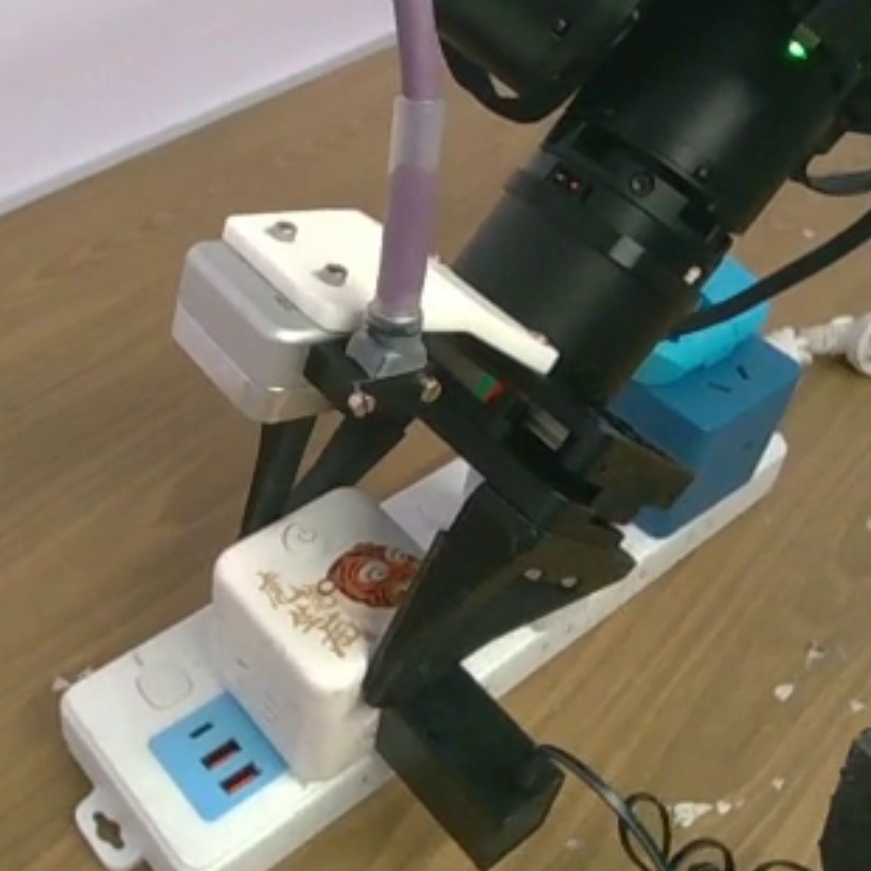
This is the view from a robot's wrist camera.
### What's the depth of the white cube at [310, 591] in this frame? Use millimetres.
312mm, roughly.

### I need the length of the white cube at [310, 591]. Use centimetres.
Around 7.5cm long.

